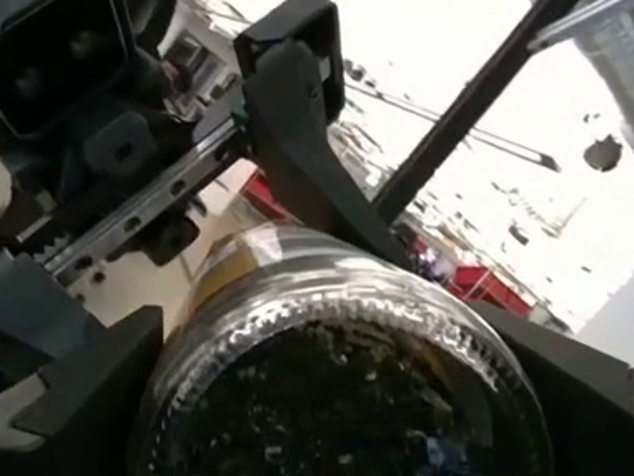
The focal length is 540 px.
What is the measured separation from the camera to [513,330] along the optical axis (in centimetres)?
9.2

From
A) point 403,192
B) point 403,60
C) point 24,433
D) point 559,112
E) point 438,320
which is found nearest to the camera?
point 24,433

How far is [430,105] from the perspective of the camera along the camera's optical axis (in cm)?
455.4

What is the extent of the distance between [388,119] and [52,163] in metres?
4.760

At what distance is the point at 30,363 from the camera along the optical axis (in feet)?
0.522

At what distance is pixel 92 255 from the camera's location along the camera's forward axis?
0.177 m

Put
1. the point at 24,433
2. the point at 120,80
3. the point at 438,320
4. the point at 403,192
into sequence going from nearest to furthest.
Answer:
the point at 24,433, the point at 438,320, the point at 120,80, the point at 403,192

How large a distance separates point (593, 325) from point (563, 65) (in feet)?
5.252

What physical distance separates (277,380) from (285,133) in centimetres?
12.2

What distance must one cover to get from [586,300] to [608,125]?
4.249ft

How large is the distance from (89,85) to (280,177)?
7.3cm

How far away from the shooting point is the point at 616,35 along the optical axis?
292.1cm

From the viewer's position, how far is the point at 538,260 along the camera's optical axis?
4301 millimetres

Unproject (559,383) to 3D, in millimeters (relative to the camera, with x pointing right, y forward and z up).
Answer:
(32, 76, -20)

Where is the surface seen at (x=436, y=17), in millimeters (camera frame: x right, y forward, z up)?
(843, 3921, 1573)

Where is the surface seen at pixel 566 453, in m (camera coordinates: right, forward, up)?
(0.033, 0.076, -0.029)

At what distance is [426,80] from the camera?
14.553ft

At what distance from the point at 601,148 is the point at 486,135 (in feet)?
2.552

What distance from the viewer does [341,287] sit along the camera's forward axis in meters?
0.077

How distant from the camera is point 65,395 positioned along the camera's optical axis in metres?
0.064

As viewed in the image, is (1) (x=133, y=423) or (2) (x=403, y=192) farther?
(2) (x=403, y=192)

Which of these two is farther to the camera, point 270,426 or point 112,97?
point 112,97

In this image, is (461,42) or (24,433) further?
(461,42)
